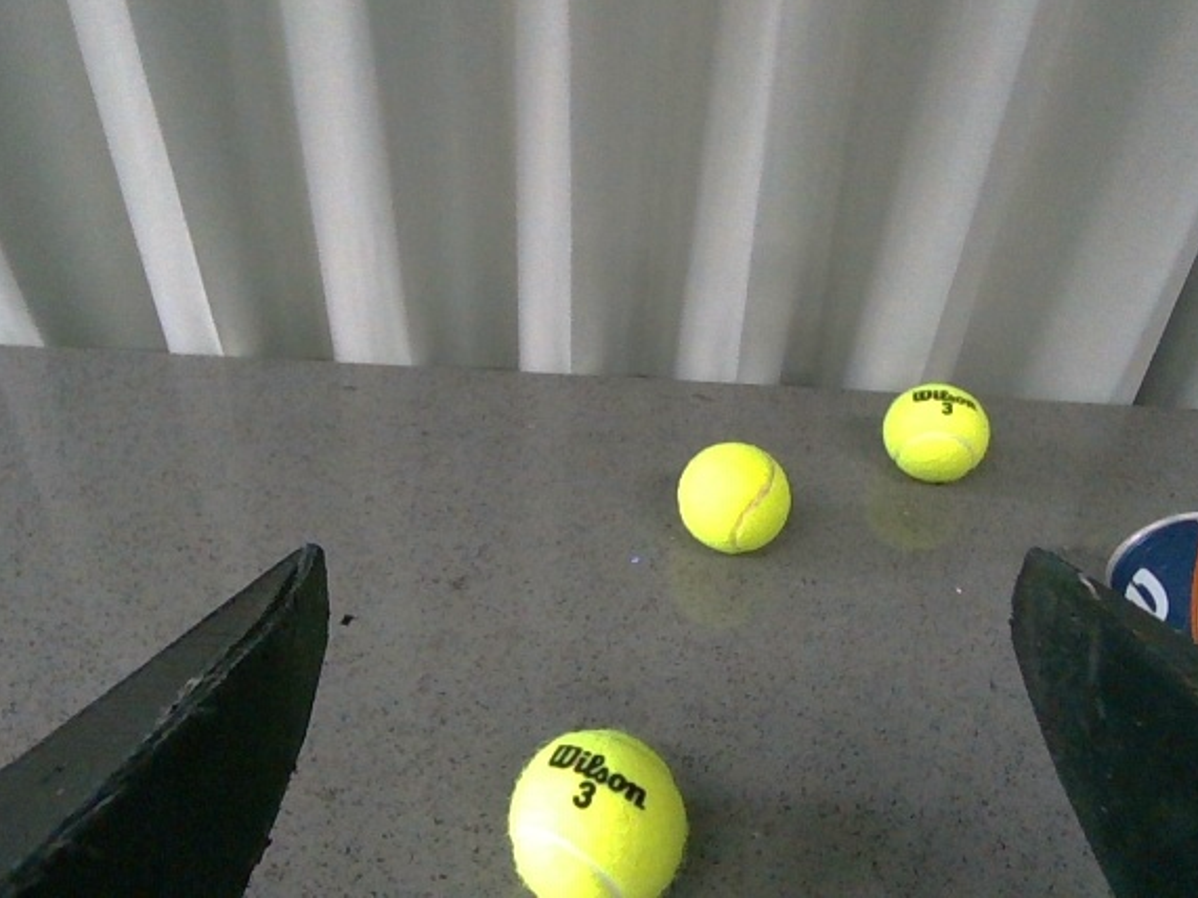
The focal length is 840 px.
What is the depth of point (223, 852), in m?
0.078
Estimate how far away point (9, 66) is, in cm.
60.4
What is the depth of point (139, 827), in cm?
6.5
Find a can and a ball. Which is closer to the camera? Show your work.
Can: pixel (1186, 567), depth ≈ 36.8 cm
Ball: pixel (594, 813), depth ≈ 29.8 cm
Comparison: 29.8 < 36.8
Closer to the camera: ball
